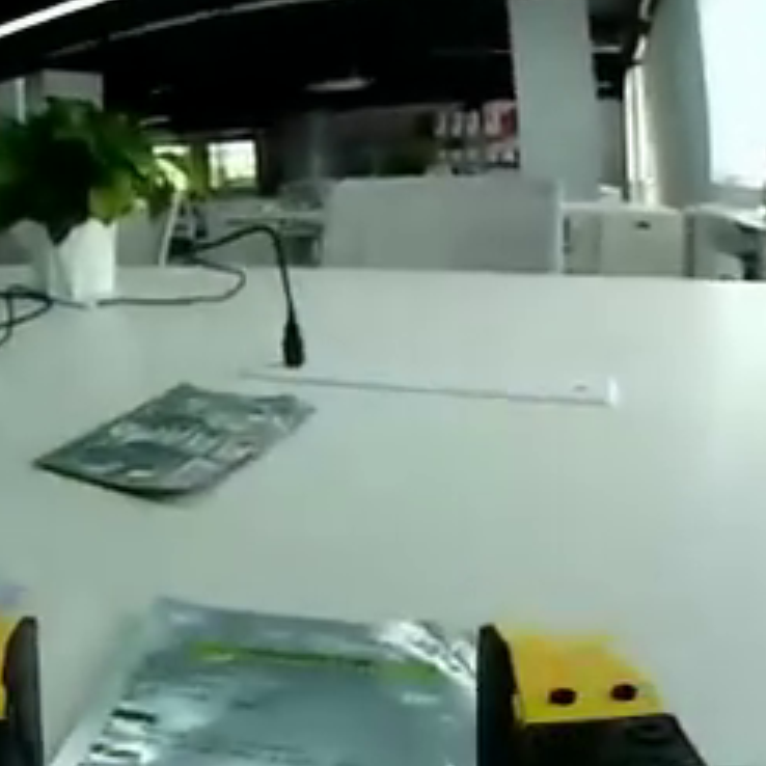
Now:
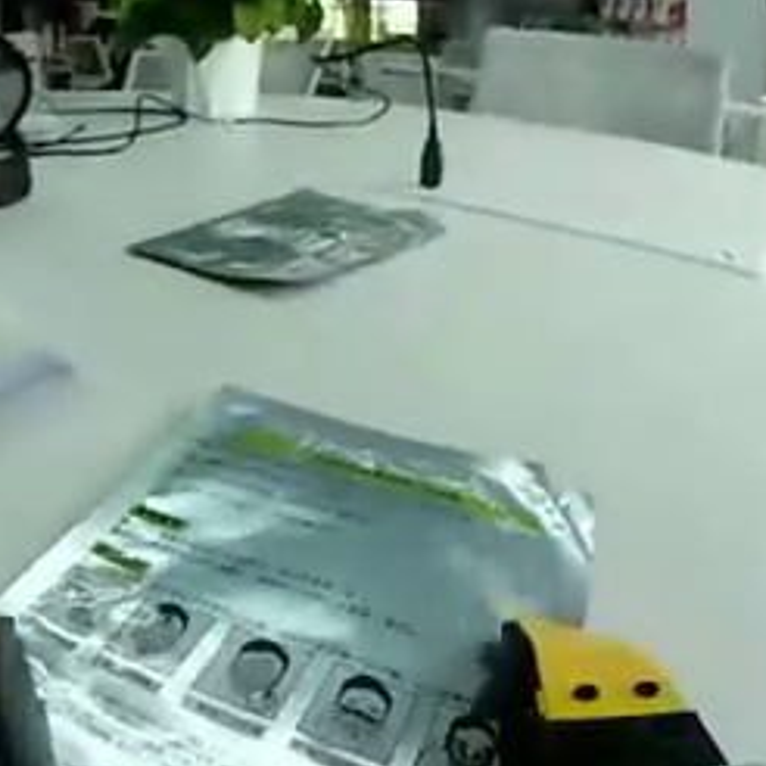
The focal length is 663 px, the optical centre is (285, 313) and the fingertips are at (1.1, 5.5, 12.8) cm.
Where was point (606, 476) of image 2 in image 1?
[492, 619]
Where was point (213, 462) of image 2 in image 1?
[168, 669]
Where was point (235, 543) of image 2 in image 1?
[203, 727]
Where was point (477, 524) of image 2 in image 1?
[391, 681]
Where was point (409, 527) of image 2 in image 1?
[338, 692]
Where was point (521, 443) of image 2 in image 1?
[414, 607]
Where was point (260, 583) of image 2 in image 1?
[232, 756]
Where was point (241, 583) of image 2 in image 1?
[217, 758]
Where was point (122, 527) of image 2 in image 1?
[109, 729]
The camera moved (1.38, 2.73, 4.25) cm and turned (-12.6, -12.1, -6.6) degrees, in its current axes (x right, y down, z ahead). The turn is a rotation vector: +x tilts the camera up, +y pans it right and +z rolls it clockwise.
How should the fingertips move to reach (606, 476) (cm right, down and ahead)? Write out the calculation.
In image 1: (492, 619)
Lens distortion: too large to triangulate
Depth by eye ≈ 17.6 cm
Right of the camera ≈ 9.5 cm
Down from the camera ≈ 4.8 cm
Offset = (right, down, depth) - fingertips = (9.5, 4.8, 17.6) - (1.1, 5.5, 12.8) = (8.4, -0.7, 4.8) cm
Between the fingers? no
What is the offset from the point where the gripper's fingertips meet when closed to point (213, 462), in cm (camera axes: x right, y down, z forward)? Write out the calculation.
In image 1: (168, 669)
Lens distortion: too large to triangulate
Depth by eye ≈ 17.6 cm
Right of the camera = (x - centre x) × depth / focal length = (213 - 285) × 17.6 / 663 = -1.9 cm
Down from the camera = (y - centre y) × depth / focal length = (462 - 313) × 17.6 / 663 = 4.0 cm
Offset = (right, down, depth) - fingertips = (-1.9, 4.0, 17.6) - (1.1, 5.5, 12.8) = (-3.0, -1.5, 4.8) cm
Between the fingers? no
